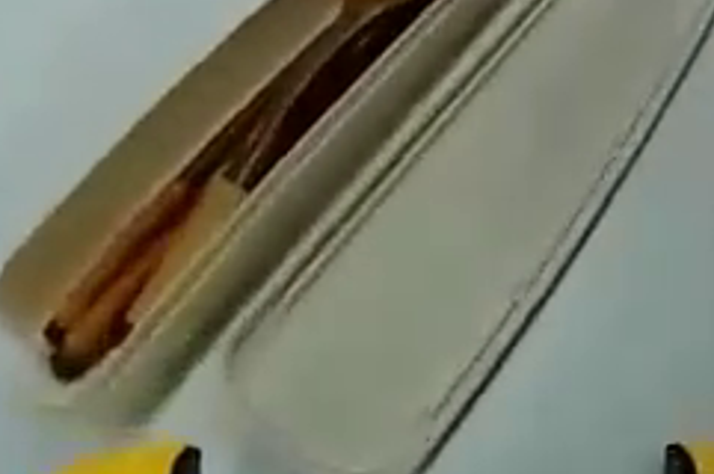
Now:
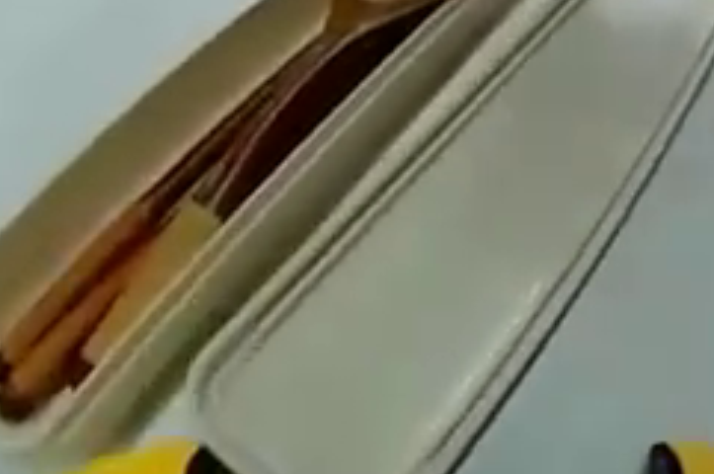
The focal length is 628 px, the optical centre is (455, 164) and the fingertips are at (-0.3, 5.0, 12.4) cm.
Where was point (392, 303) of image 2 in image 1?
[405, 267]
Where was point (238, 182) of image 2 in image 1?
[262, 158]
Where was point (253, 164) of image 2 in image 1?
[276, 142]
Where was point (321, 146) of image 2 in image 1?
[337, 123]
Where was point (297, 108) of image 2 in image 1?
[316, 88]
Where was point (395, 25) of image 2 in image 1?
[406, 6]
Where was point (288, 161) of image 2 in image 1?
[306, 138]
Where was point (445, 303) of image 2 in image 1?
[454, 266]
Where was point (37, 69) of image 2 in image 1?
[75, 64]
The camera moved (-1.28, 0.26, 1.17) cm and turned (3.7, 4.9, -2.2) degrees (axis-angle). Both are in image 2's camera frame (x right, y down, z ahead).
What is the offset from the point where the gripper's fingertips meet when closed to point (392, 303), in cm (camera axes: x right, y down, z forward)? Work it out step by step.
In image 1: (405, 267)
Lens distortion: small
With the camera's turn undone = (405, 267) rotated by (-3.7, -4.9, 2.2) degrees = (345, 307)
Shift in x = 345 - 392 = -47 px
Pixels from centre = 345 - 455 = -110 px
Depth = (focal length * move right - pixels from centre * move ahead) / shift = (628 * (-1.28) - (-110) * 1.17) / (-47) = (-803.84 - (-128.7)) / (-47) = -675.14 / (-47) = 14.4 cm
Right of the camera = (x - centre x) * depth / focal length = (392 - 455) * 14.4 / 628 = -1.4 cm
Down from the camera = (y - centre y) * depth / focal length = (303 - 164) * 14.4 / 628 = 3.2 cm
Offset = (right, down, depth) - fingertips = (-1.4, 3.2, 14.4) - (-0.3, 5.0, 12.4) = (-1.1, -1.8, 2.0) cm
Between the fingers? no
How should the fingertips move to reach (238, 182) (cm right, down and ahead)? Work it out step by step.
In image 1: (262, 158)
Lens distortion: small
With the camera's turn undone = (262, 158) rotated by (-3.7, -4.9, 2.2) degrees = (201, 190)
Shift in x = 201 - 238 = -37 px
Pixels from centre = 201 - 455 = -254 px
Depth = (focal length * move right - pixels from centre * move ahead) / shift = (628 * (-1.28) - (-254) * 1.17) / (-37) = (-803.84 - (-297.18)) / (-37) = -506.66 / (-37) = 13.7 cm
Right of the camera ~ -4.9 cm
Down from the camera ~ 0.4 cm
Offset = (right, down, depth) - fingertips = (-4.9, 0.4, 13.7) - (-0.3, 5.0, 12.4) = (-4.6, -4.6, 1.3) cm
Between the fingers? no
